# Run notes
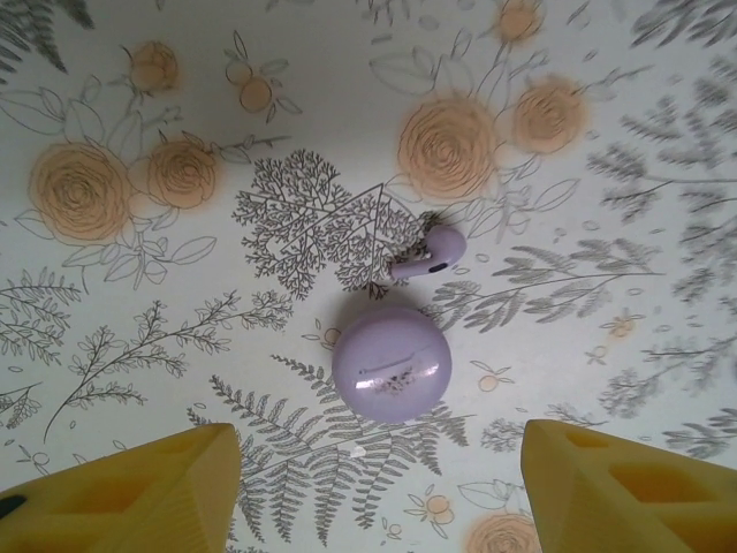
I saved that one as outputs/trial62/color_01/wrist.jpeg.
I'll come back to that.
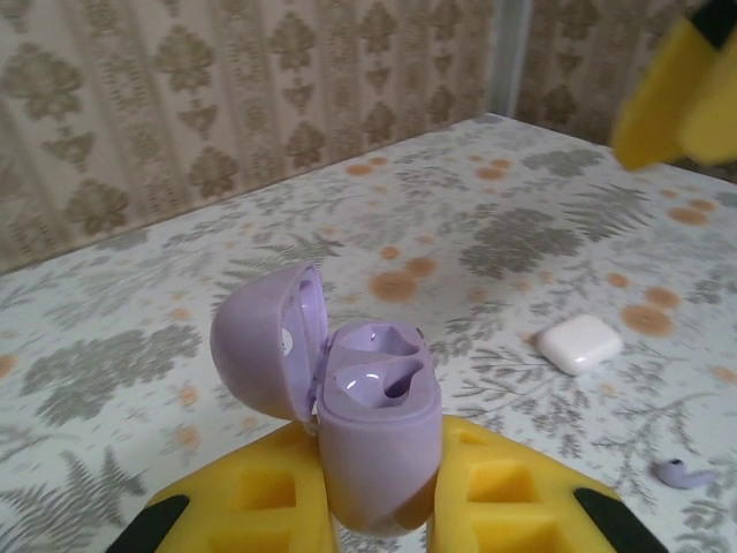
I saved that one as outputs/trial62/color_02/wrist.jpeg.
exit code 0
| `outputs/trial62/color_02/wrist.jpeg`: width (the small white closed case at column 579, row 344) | 56 mm |
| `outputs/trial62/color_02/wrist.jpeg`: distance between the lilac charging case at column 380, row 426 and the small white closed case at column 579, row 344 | 313 mm |
